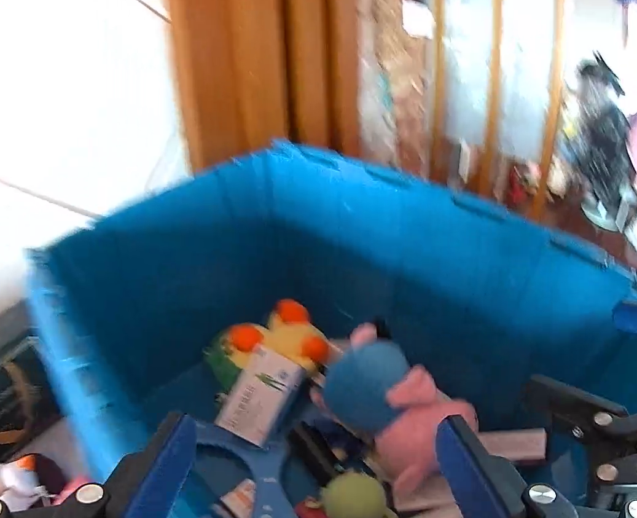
What's the distance from my viewpoint to pixel (x=381, y=480)? A rough figure will do. 36 centimetres
Compared with pixel (x=178, y=431), is pixel (x=262, y=252) farther from the camera? yes
Please report the distance between the lens and pixel (x=411, y=158). A rough figure will do. 117 centimetres
camera to pixel (x=285, y=147) distance pls
A rough figure will do. 55 centimetres
